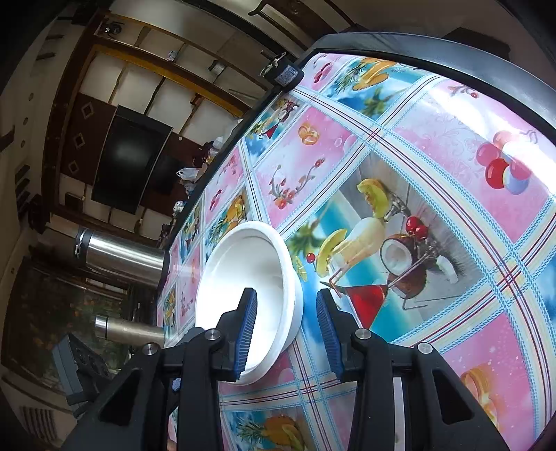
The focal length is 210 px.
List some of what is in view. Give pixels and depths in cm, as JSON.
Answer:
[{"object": "white bowl", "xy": [250, 278], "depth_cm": 20.4}, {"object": "patterned tablecloth", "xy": [435, 166], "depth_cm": 10.5}]

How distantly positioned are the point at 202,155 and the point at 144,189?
2.642ft

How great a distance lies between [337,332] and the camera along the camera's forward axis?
0.267 feet

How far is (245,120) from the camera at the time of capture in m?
0.42

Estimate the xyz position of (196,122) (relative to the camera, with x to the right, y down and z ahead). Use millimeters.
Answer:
(-892, -1197, 1834)

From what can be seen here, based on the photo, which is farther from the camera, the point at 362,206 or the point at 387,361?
the point at 362,206

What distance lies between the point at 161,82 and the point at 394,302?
2.34m

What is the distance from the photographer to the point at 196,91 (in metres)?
1.55

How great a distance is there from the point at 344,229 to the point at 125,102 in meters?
2.44

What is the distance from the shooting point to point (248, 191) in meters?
0.29

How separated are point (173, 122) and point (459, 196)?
7.735ft

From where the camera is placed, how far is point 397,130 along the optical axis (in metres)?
0.13

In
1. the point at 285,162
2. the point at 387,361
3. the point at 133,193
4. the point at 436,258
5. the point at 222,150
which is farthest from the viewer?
the point at 133,193

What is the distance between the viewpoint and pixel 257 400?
6.16 inches

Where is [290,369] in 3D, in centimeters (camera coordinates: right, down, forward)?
(0.5, 10.4, 14.6)

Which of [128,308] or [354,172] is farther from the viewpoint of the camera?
[128,308]

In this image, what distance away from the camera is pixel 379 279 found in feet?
0.40

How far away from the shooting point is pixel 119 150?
5.220 feet
